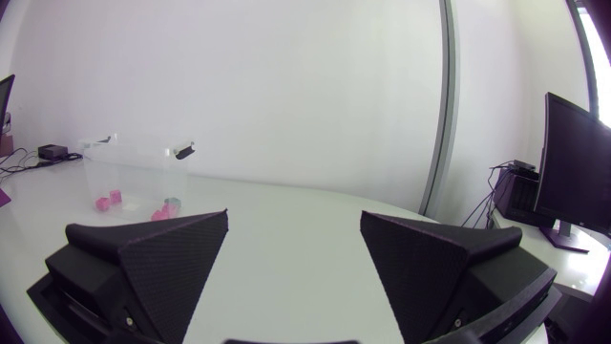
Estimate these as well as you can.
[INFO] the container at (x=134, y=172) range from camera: 0.342 m
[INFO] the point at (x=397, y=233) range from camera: 0.070 m
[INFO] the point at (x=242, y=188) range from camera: 0.718 m
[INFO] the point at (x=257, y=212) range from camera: 0.554 m
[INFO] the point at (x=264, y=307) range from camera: 0.256 m
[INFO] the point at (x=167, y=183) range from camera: 0.368 m
